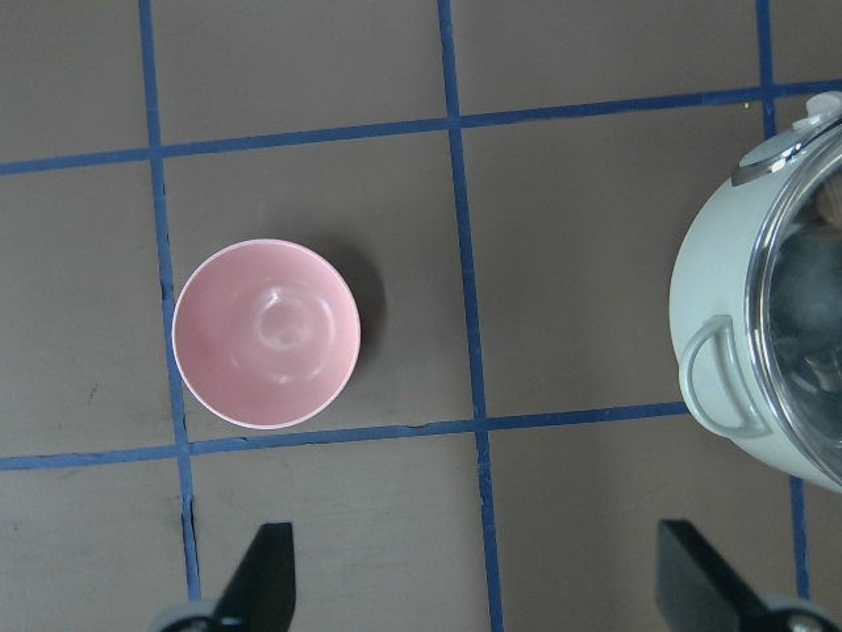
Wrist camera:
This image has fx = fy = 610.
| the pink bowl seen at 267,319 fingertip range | 352 mm. |
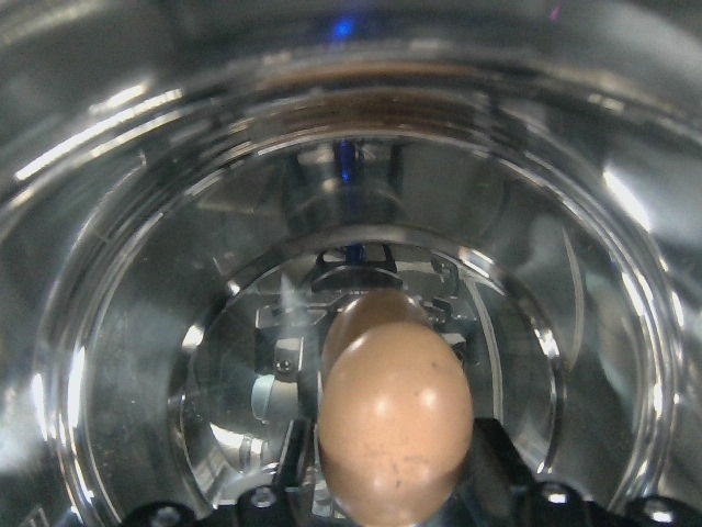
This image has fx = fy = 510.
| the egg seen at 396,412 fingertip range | 50 mm. |
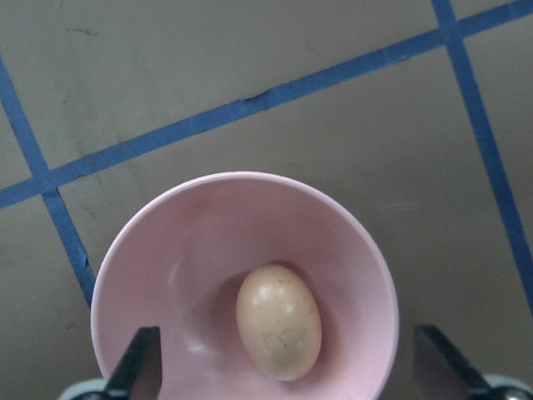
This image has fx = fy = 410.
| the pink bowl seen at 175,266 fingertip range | 87 mm. |
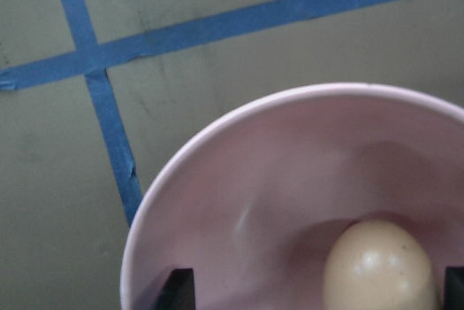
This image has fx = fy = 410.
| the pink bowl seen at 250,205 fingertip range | 38 mm. |
